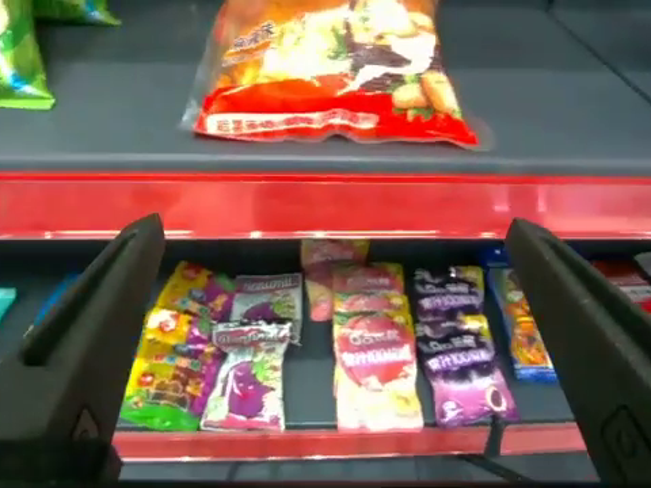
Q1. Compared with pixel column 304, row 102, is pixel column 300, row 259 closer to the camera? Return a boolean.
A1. False

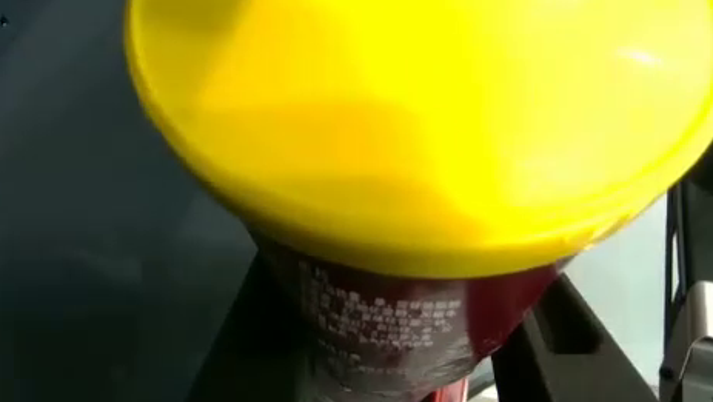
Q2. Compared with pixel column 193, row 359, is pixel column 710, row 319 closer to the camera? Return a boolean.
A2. False

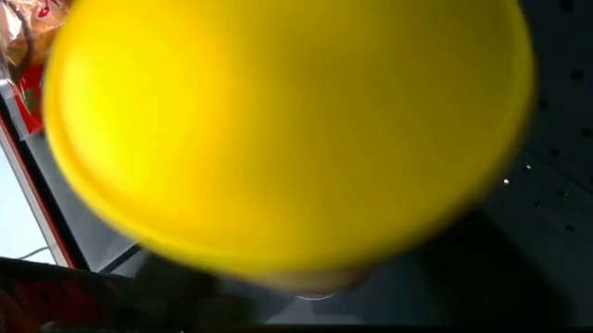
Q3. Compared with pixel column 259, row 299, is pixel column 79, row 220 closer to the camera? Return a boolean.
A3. False

